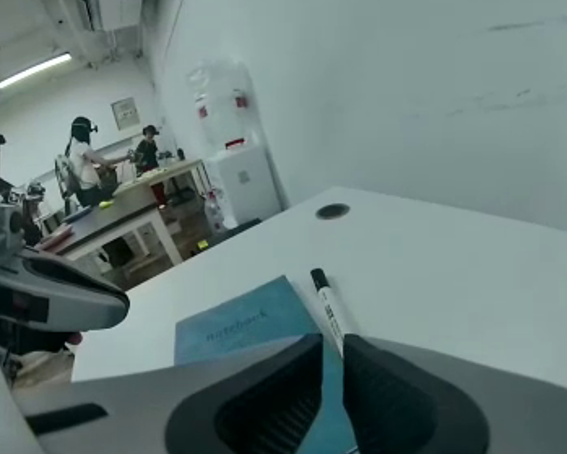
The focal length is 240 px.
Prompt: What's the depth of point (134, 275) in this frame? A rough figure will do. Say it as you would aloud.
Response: Eight feet

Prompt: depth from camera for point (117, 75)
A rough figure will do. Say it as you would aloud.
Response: Fourteen feet

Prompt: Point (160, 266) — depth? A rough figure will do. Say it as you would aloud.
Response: Eight feet

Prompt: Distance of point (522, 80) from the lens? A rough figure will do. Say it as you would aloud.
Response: One foot

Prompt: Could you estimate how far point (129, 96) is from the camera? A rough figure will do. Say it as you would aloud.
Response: Fourteen feet

